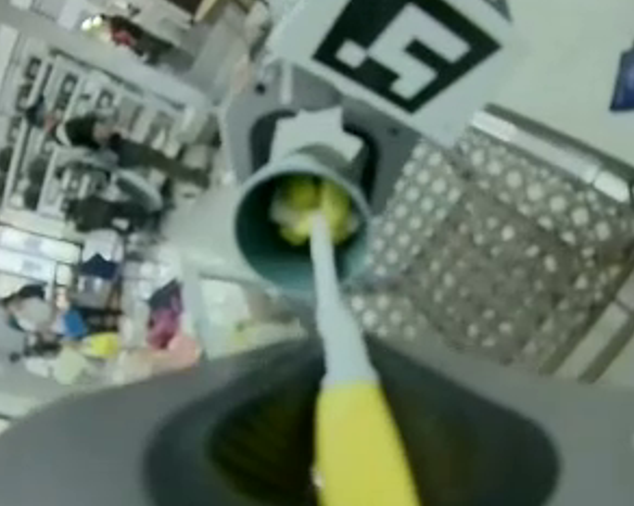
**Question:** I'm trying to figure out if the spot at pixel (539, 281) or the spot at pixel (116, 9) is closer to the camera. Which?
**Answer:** the spot at pixel (539, 281)

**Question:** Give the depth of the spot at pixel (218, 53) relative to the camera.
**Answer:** 344 cm

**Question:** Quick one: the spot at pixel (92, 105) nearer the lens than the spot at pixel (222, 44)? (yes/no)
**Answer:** yes

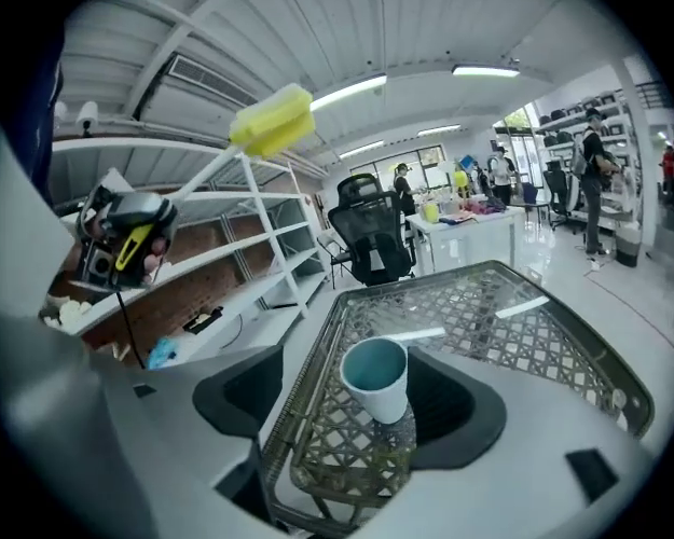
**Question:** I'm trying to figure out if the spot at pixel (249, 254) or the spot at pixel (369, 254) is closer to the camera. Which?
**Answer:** the spot at pixel (369, 254)

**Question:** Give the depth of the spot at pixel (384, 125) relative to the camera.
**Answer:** 288 cm

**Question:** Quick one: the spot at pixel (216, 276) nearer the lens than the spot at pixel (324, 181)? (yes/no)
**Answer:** yes

